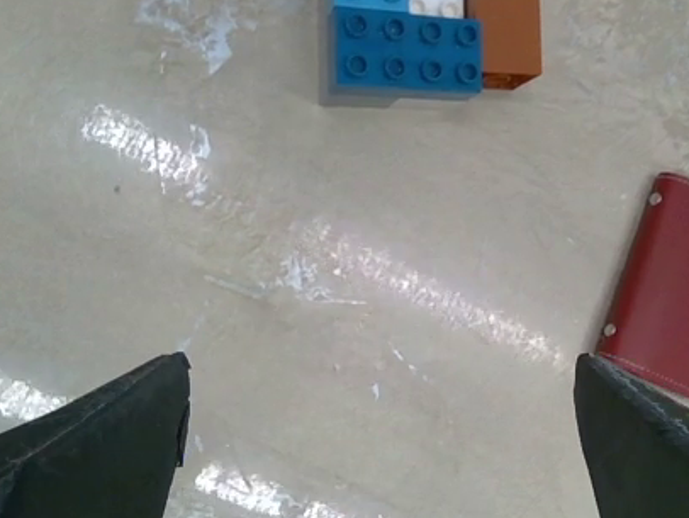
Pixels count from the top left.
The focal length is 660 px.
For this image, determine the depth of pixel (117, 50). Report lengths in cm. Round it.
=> Pixel (117, 50) sits about 29 cm away.
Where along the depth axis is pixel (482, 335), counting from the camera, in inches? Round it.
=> Looks like 13 in.
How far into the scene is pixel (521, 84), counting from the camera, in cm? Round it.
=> 31 cm.
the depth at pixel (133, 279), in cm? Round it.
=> 29 cm from the camera.
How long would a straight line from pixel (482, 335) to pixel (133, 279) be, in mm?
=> Approximately 162 mm.
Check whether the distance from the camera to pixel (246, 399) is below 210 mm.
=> No.
